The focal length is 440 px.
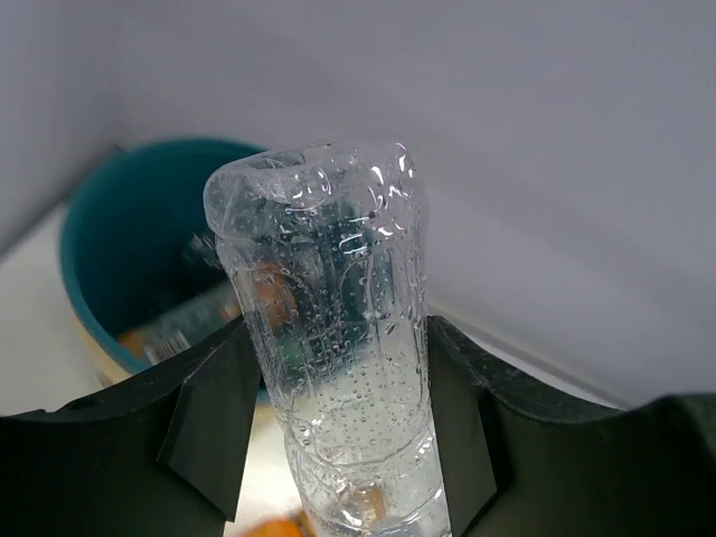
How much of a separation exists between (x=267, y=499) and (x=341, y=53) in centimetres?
53.7

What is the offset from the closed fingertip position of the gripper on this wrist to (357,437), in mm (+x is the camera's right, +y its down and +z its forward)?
(4, 47, 19)

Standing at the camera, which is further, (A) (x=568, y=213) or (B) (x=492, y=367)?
(A) (x=568, y=213)

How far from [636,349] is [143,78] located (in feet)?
3.02

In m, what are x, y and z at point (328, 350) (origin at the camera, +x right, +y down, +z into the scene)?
(-0.011, 0.026, 0.151)

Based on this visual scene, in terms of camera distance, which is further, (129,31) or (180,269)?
(129,31)

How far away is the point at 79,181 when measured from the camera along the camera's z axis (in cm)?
64.8

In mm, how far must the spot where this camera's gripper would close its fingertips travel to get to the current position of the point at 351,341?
8

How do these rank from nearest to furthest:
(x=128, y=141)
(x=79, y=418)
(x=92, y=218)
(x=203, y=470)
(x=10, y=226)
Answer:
(x=79, y=418) → (x=203, y=470) → (x=92, y=218) → (x=10, y=226) → (x=128, y=141)

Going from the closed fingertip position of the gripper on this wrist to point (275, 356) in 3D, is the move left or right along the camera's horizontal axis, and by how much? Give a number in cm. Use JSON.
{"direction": "left", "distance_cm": 2.3}

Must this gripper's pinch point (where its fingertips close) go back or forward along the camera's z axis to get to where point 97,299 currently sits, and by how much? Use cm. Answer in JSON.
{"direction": "forward", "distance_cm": 22.2}

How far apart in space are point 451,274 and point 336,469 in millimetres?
602

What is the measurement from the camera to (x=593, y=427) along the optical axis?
4.3 cm

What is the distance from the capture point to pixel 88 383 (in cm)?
49.2

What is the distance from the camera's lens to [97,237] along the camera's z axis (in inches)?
13.70

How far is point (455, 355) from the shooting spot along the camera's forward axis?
105mm

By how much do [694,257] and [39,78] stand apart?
885mm

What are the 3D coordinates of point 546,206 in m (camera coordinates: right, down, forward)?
(0.264, -0.097, 0.621)

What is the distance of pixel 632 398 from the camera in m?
0.90

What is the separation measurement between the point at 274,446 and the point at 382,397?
1.431 feet

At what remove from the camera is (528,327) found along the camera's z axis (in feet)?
2.65

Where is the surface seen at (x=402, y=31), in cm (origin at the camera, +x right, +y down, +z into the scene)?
(4.7, -27.7, 49.5)

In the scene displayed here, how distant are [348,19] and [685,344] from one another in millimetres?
758

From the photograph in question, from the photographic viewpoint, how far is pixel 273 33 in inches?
20.57

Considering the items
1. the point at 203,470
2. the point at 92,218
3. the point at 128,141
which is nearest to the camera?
the point at 203,470

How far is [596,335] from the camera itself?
78.6 centimetres

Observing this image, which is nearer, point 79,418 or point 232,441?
point 79,418
